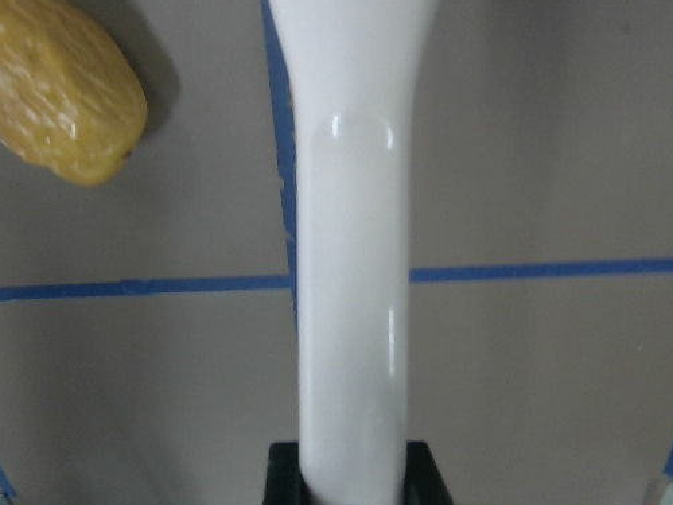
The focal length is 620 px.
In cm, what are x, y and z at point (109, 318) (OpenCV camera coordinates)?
(-13.5, 3.9, 36.5)

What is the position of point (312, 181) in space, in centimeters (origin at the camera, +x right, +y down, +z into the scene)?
(-0.5, -1.5, 13.3)

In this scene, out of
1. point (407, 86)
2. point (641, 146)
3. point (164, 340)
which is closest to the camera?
point (407, 86)

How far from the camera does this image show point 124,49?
0.280 meters

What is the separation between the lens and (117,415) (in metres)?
0.411

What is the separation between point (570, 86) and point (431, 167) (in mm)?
72

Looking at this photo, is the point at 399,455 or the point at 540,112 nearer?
the point at 399,455

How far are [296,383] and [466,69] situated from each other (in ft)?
0.702

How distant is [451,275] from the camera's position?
1.134 ft

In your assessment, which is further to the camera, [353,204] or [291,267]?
[291,267]

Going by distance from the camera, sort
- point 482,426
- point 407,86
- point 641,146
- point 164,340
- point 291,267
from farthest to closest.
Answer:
point 482,426 → point 164,340 → point 291,267 → point 641,146 → point 407,86

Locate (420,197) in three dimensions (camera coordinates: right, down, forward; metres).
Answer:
(0.043, -0.028, 0.319)

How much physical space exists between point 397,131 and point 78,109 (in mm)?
171

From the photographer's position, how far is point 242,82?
28.7cm

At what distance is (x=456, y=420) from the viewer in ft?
1.344

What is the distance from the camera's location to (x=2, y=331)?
0.371m

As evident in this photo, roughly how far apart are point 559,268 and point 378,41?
0.251 meters

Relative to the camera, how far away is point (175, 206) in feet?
1.060

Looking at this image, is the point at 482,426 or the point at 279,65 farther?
the point at 482,426

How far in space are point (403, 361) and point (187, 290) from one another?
23.4 cm

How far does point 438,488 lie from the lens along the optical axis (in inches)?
5.26

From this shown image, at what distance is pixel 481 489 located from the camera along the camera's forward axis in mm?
449

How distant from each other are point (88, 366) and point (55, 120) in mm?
191
